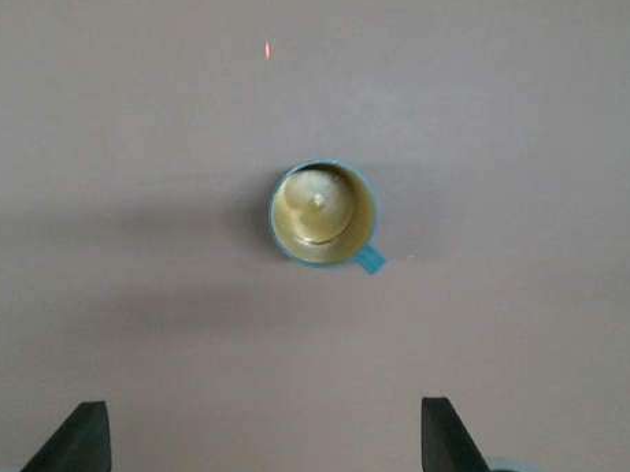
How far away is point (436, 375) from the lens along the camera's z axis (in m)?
0.52

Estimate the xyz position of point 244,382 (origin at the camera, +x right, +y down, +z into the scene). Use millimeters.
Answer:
(-68, 140, 512)

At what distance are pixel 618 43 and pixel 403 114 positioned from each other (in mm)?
208

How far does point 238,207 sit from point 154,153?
9.1 cm

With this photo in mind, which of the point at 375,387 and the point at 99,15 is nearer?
the point at 99,15

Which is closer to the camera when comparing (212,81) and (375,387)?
(212,81)

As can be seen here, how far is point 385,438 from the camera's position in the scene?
52.6 cm

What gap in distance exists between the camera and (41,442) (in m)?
0.51

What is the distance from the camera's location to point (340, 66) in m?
0.47

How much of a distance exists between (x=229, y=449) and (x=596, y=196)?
1.398 ft

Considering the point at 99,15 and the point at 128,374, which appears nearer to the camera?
the point at 99,15

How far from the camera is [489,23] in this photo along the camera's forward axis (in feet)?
1.56

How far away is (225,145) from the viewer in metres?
0.48

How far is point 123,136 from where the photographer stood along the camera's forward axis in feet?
1.55

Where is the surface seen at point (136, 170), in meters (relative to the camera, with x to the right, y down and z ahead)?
(-0.164, -0.060, 0.479)

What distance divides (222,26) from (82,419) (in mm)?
405

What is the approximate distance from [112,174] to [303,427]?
0.988 feet

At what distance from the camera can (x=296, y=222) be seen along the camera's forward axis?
0.49m

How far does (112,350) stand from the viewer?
0.50 metres

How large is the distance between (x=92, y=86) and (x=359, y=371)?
363mm

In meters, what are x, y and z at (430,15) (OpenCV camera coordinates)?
(0.104, -0.199, 0.472)
